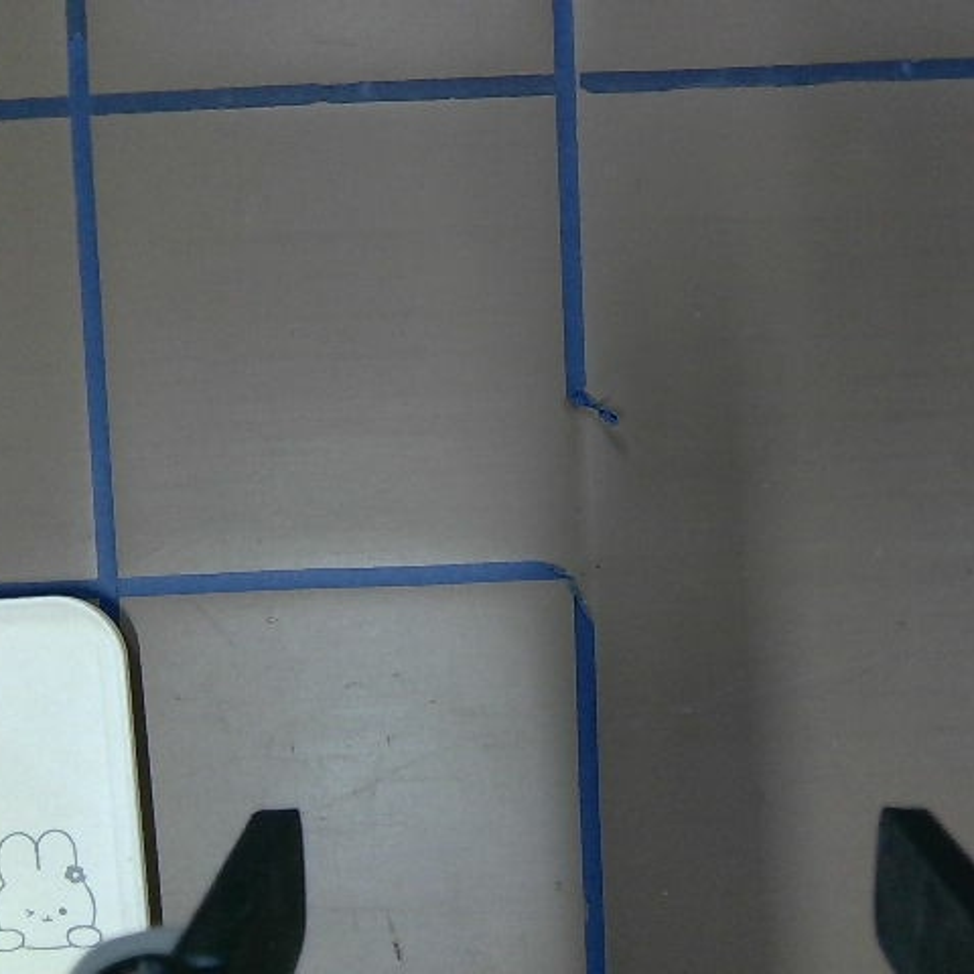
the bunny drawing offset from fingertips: Left: 26.4 centimeters, down: 19.6 centimeters, forward: 30.3 centimeters
